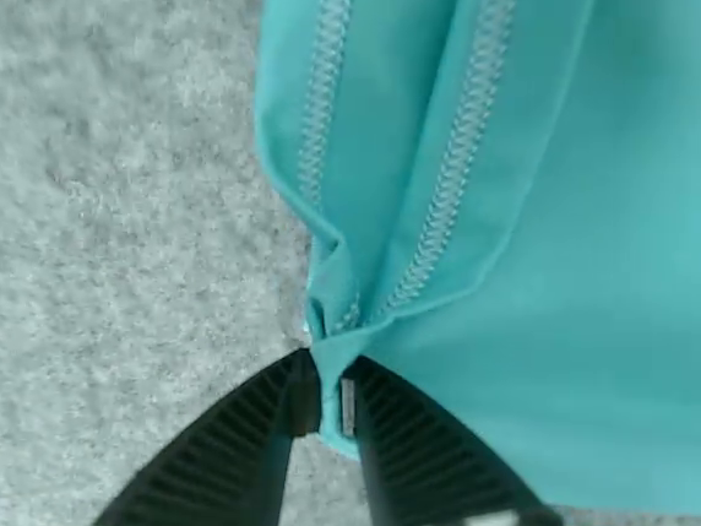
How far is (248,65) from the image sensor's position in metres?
0.134

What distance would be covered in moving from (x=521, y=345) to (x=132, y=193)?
11.5cm

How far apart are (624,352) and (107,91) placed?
15.5cm

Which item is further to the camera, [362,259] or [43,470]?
[43,470]

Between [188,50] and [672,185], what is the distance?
0.404 ft

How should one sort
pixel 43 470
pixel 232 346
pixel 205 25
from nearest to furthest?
pixel 205 25
pixel 232 346
pixel 43 470

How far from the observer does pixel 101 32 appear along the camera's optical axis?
130 millimetres

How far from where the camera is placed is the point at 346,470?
0.650 ft

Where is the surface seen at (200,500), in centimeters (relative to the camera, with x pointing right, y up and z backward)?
(-2.3, -3.6, -8.5)

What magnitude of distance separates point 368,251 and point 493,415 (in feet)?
0.212

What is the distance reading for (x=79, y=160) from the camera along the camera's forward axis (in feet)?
0.471

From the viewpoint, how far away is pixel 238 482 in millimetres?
89

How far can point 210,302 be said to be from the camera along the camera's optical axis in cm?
16.4

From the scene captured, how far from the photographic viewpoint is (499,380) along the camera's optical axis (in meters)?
0.163

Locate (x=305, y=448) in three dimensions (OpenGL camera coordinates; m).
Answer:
(-0.016, -0.065, -0.193)

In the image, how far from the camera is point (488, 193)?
5.50 inches

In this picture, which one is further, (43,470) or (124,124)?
(43,470)
